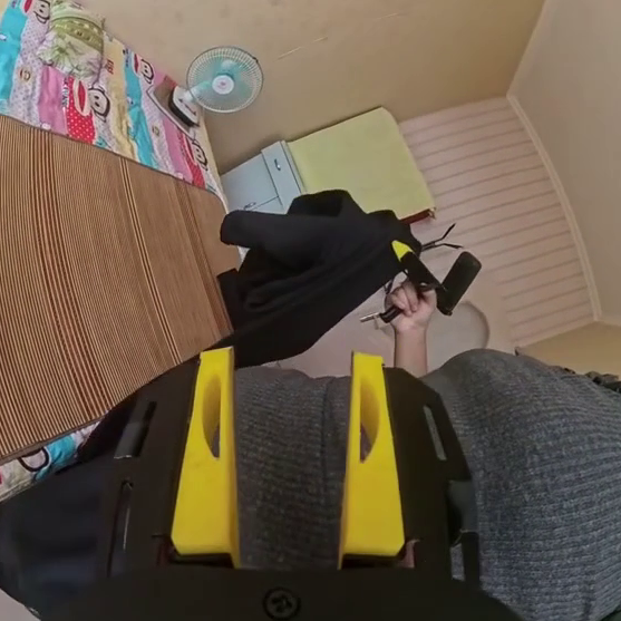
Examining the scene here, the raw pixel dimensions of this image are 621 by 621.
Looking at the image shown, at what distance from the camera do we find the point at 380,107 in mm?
2238

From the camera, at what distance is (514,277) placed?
2.265 m

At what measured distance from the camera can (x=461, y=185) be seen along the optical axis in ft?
7.637

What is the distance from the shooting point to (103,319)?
60.4 cm

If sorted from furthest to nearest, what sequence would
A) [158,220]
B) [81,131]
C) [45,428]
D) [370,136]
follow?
[370,136]
[158,220]
[81,131]
[45,428]

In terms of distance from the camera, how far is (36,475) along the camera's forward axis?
344mm

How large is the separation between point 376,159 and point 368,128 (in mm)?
282

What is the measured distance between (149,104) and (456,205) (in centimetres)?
222.4

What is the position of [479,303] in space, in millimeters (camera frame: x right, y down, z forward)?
(1359, -87, 2328)

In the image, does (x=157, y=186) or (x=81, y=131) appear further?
(x=157, y=186)

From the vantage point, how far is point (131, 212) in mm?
804

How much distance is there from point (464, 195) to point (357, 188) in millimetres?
886

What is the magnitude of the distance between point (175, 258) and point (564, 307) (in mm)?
2870

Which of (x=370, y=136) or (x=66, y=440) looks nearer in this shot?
(x=66, y=440)

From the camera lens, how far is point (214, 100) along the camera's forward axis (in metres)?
1.256

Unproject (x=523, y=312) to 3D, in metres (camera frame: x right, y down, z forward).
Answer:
(1.751, -0.036, 2.258)

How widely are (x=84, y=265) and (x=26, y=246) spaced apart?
0.148 m

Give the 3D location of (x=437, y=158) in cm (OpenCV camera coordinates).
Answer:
(104.5, -128.0, 236.2)

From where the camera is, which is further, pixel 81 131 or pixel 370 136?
pixel 370 136

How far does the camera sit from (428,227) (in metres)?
2.401

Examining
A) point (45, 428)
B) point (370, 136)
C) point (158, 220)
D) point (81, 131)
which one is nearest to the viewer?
point (45, 428)

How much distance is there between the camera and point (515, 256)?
7.402 feet

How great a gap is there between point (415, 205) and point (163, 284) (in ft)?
6.462
